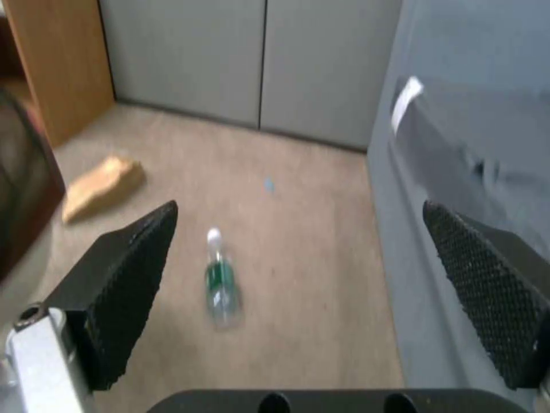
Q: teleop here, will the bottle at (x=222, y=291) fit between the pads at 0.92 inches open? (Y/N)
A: N.
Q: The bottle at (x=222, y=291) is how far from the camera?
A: 20.6 inches.
